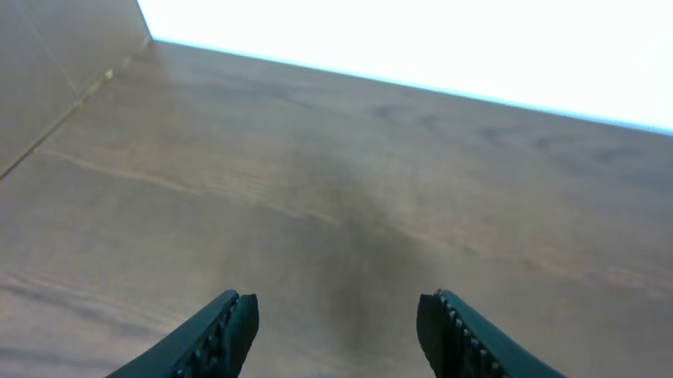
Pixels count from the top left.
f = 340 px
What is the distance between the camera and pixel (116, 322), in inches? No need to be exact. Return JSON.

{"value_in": 16}

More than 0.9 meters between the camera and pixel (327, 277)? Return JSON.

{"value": false}

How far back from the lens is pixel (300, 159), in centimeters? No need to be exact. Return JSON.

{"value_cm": 56}

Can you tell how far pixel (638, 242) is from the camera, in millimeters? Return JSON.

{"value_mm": 498}

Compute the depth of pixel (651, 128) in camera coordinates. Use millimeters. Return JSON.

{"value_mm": 639}

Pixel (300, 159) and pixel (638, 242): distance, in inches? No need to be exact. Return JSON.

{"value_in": 21}

